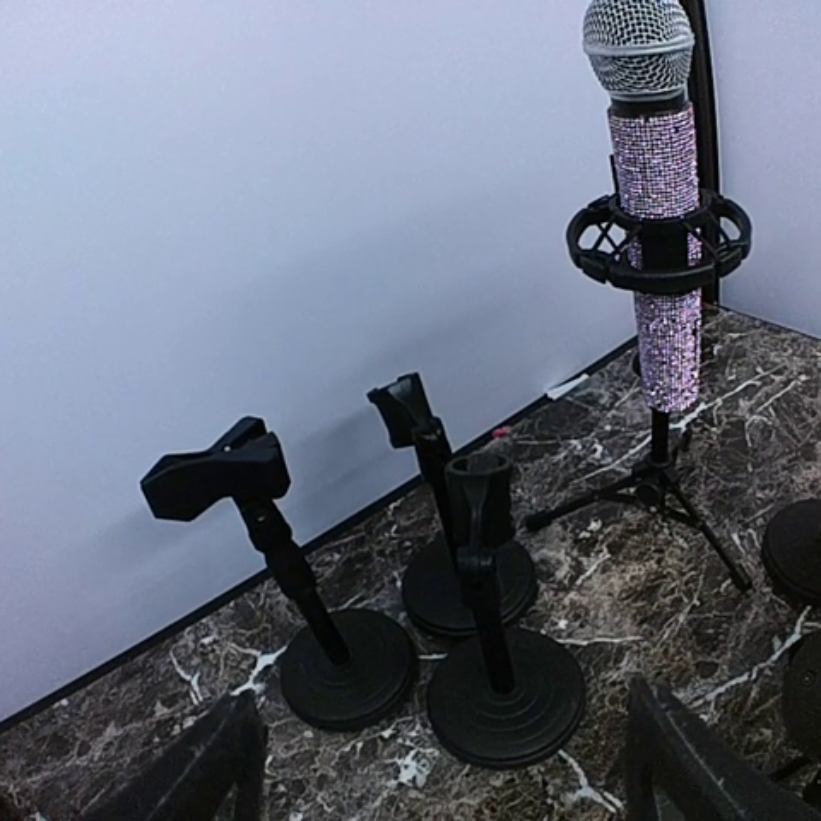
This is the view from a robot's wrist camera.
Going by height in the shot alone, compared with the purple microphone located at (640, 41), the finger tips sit lower.
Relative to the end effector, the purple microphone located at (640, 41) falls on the right.
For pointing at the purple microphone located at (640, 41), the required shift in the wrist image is up.
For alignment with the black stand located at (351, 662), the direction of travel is left.
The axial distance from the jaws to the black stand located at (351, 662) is 24 centimetres.
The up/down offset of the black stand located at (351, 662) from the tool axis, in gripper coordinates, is 25 centimetres down.
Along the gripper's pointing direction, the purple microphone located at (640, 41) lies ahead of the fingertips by 18 centimetres.
